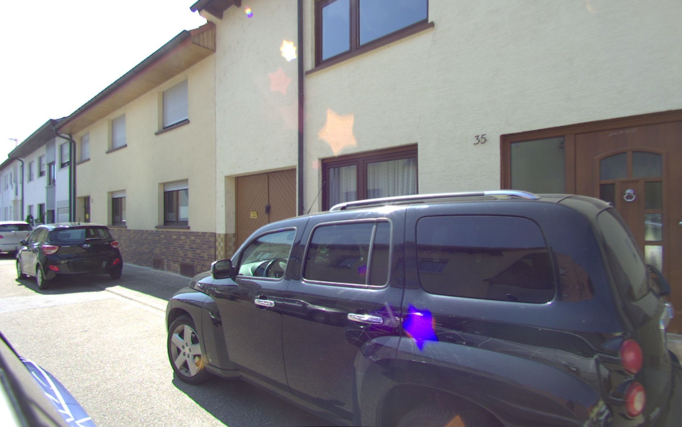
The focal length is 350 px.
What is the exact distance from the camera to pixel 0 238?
15.3m

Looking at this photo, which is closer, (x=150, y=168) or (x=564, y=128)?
(x=564, y=128)

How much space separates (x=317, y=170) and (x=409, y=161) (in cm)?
165

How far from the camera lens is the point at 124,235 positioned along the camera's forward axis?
1223cm

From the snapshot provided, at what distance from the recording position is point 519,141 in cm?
430

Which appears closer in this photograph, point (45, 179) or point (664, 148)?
point (664, 148)

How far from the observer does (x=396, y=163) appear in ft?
18.9

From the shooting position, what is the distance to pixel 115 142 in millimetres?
13424

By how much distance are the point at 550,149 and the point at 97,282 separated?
10025 mm

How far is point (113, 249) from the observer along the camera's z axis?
8.89 metres

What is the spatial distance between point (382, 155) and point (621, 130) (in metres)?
2.91

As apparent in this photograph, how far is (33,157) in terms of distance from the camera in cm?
2290

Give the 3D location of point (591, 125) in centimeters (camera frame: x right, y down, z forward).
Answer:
(270, -89, 373)

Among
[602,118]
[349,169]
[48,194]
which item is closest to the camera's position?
[602,118]

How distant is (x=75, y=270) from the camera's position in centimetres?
823

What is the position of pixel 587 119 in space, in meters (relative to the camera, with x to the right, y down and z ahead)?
(2.66, -0.96, 3.74)

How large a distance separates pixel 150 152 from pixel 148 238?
8.51 feet

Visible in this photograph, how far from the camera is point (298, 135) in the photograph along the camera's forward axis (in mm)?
6415

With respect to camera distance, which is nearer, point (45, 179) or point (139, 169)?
point (139, 169)

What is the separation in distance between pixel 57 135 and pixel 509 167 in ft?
62.7

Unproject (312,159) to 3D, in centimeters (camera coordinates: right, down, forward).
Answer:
(-42, -92, 636)

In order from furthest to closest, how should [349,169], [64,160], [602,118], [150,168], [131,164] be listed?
[64,160], [131,164], [150,168], [349,169], [602,118]

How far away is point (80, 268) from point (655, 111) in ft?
34.7
